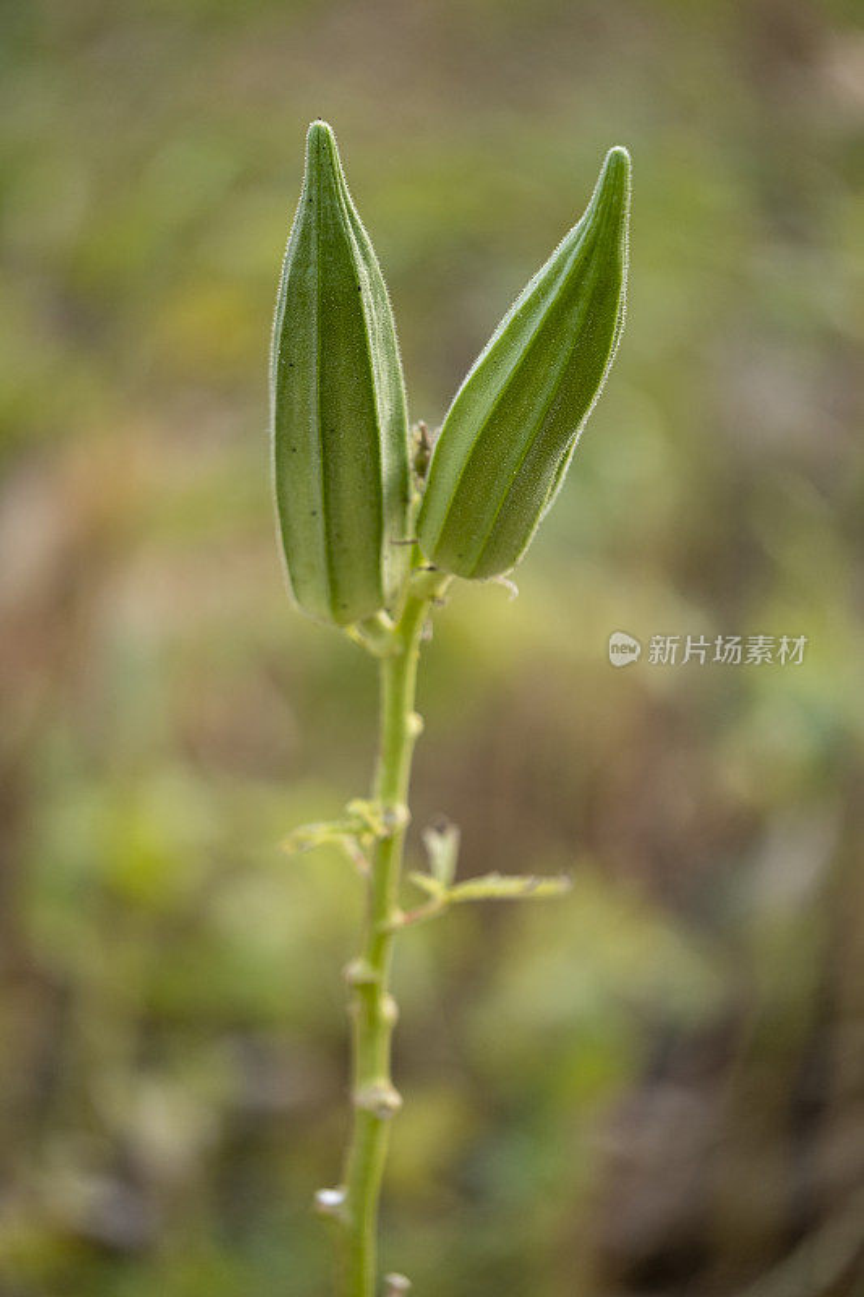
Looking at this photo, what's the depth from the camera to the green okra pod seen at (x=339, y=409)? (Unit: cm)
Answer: 44.9
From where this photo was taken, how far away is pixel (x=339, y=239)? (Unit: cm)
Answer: 44.0
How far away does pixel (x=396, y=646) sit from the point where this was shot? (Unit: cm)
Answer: 45.2
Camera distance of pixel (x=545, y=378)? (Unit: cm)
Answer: 44.2
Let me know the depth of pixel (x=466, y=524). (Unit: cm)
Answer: 44.1
